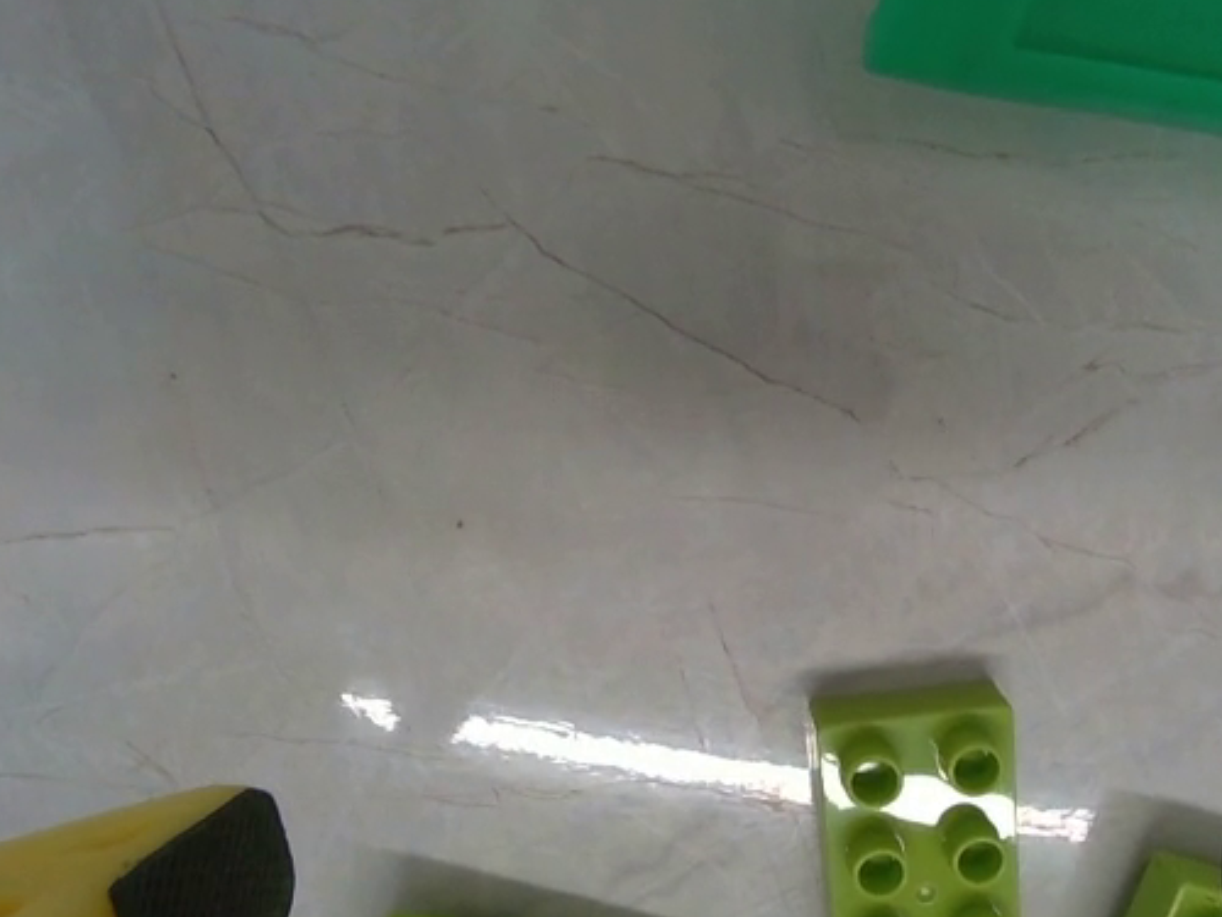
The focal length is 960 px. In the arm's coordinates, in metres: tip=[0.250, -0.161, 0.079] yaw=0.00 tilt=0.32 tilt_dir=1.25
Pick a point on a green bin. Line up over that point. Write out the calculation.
Green bin: at (1203, 6)
Spot straight below the gripper: (712, 629)
Offset right in the picture ≈ 0.052 m
Offset up in the picture ≈ 0.084 m
Picture right, in the arm's axes = (cos(yaw), sin(yaw)) = (cos(0.00), sin(0.00)) = (1.000, 0.000)
Picture up, in the arm's axes = (-sin(yaw), cos(yaw)) = (0.000, 1.000)
Move = offset right × picture right + offset up × picture up = 0.052 × (1.000, 0.000) + 0.084 × (0.000, 1.000) = (0.052, 0.084) m
Goal = tip + move = (0.250, -0.161) + (0.052, 0.084) = (0.302, -0.077) m
Distance to move = √(0.052² + 0.084²) = 0.099 m
Already lined up (within 0.02 m)? 0.099 ≥ 0.02, so no
